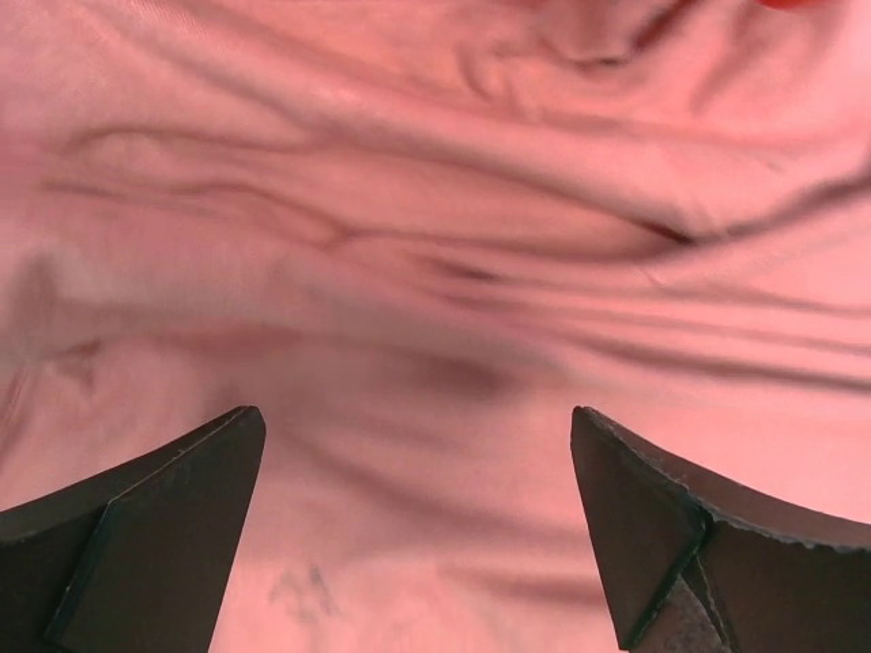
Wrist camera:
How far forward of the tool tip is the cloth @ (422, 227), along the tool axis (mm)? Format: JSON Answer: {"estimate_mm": 54}
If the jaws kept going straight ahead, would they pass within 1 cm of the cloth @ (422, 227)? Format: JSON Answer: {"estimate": false}
